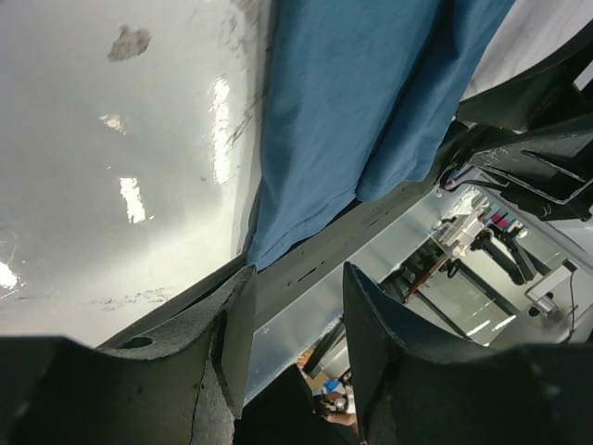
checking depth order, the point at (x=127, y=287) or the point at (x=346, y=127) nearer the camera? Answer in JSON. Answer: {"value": "point at (x=127, y=287)"}
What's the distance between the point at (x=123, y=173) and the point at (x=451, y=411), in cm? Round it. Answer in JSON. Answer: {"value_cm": 11}
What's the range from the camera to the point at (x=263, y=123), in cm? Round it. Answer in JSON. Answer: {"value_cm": 15}
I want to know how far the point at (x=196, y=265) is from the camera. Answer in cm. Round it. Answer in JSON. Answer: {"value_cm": 19}
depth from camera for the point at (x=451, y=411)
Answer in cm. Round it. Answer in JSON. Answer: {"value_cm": 5}
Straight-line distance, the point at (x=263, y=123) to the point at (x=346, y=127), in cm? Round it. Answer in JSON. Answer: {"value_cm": 6}
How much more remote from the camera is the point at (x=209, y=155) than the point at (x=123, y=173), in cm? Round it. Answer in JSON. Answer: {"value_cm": 2}
